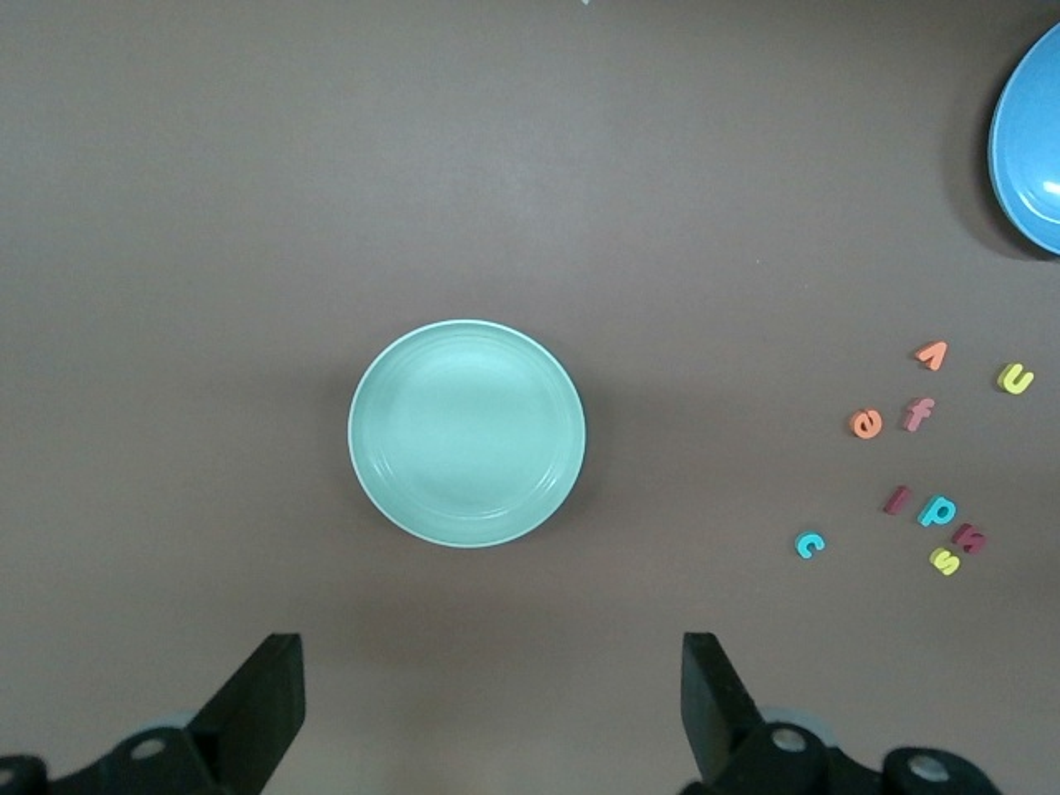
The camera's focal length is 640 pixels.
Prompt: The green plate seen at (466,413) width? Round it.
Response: 20 cm

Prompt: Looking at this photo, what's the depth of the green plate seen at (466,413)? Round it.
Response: 55 cm

